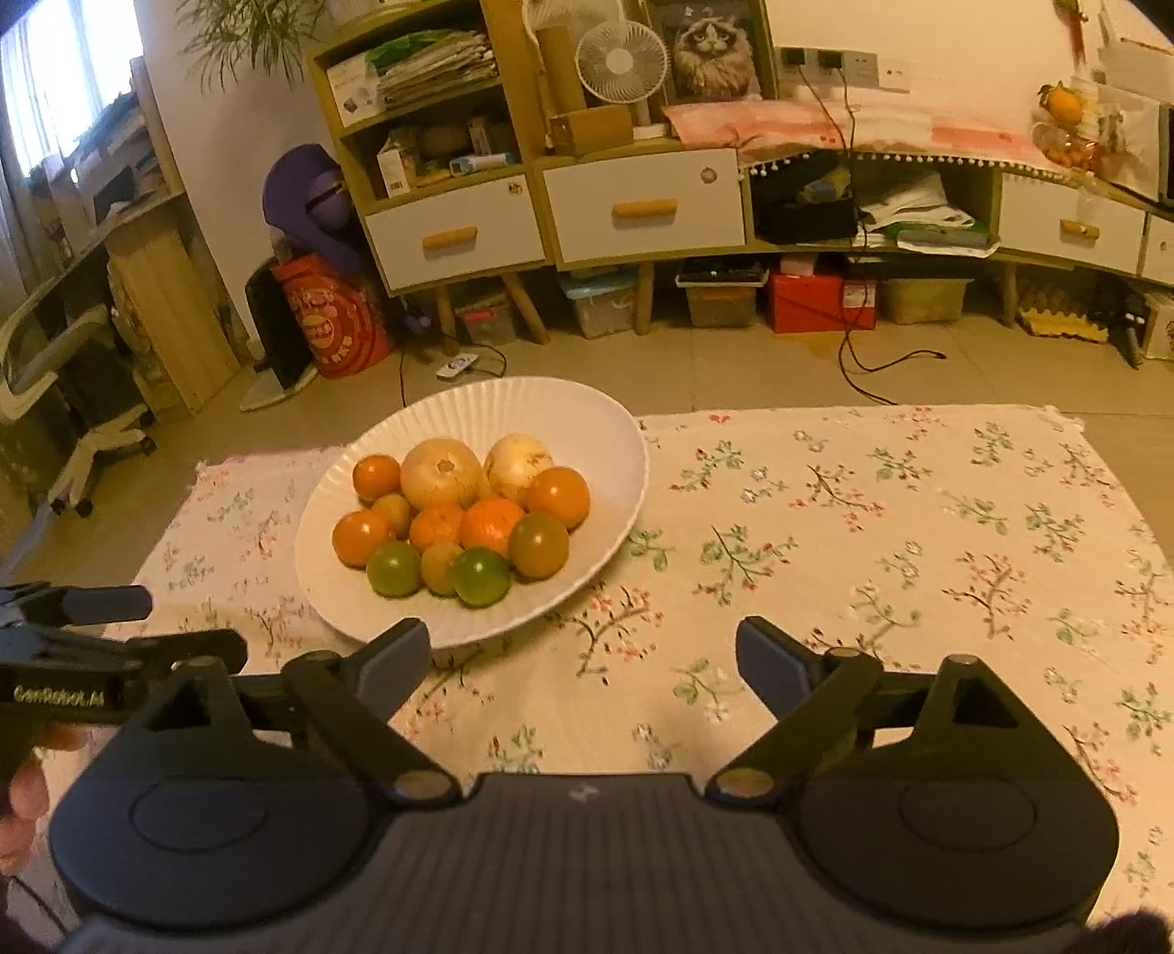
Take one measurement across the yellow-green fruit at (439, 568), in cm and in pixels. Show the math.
Physical size ≈ 2.7 cm
Opposite edges: (434, 594), (445, 541)
Size in pixels = √((445 - 434)² + (594 - 541)²) = 54 px
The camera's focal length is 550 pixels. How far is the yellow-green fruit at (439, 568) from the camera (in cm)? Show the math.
Depth = focal length · physical size / size in pixels = 550 · 2.7 / 54 = 27.5 cm
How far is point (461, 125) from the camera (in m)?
0.948
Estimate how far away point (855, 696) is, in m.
0.074
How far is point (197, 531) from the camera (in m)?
0.388
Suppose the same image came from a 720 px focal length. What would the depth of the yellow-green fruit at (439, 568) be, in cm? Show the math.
Depth = focal length · physical size / size in pixels = 720 · 2.7 / 54 = 36.0 cm
